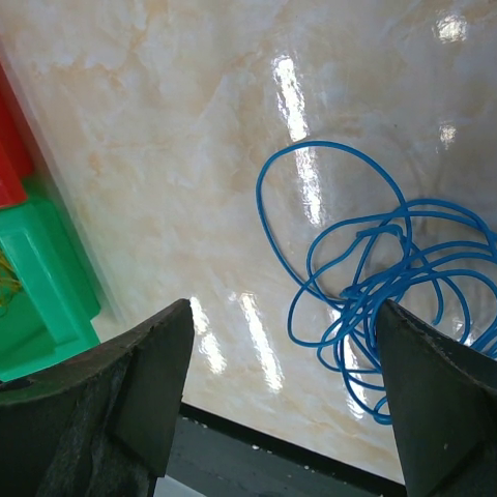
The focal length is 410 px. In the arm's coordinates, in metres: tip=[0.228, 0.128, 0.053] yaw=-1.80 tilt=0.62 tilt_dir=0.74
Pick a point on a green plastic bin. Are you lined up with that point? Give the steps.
Green plastic bin: at (65, 311)
Going straight down, the gripper lands at: (336, 253)
Error right in the picture ≈ -0.188 m
Error up in the picture ≈ -0.090 m
Picture right, in the arm's axes = (cos(yaw), sin(yaw)) = (cos(-1.80), sin(-1.80)) = (-0.227, -0.974)
Picture up, in the arm's axes = (-sin(yaw), cos(yaw)) = (0.974, -0.227)
Move = error right × picture right + error up × picture up = -0.188 × (-0.227, -0.974) + (-0.090) × (0.974, -0.227) = (-0.045, 0.204) m
New position = tip + move = (0.228, 0.128) + (-0.045, 0.204) = (0.183, 0.332) m
Distance to move = √((-0.045)² + 0.204²) = 0.209 m
Lined up (within 0.02 m)? 0.209 ≥ 0.02, so no
